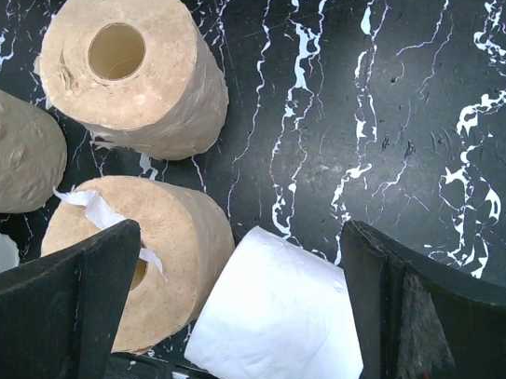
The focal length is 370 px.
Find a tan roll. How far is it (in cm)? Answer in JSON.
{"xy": [13, 145], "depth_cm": 28.8}
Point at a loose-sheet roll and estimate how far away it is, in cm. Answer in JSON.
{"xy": [274, 331], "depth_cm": 21.8}
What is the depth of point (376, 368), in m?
0.108
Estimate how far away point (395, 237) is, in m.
0.312
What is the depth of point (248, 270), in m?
0.232
